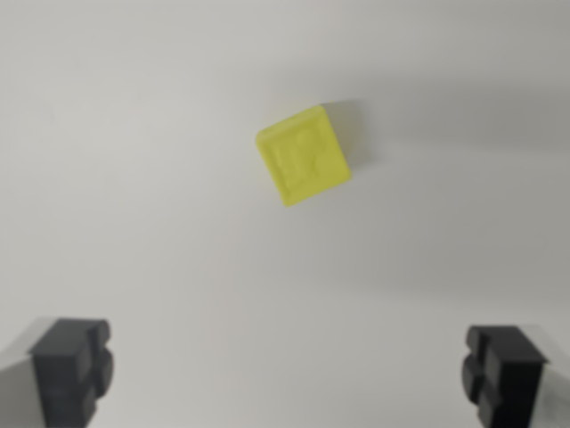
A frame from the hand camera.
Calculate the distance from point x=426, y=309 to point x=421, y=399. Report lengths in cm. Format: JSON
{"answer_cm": 9.4}
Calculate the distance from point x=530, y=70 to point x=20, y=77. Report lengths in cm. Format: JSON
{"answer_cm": 39.5}
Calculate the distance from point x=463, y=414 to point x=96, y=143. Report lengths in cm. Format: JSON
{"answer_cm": 41.1}
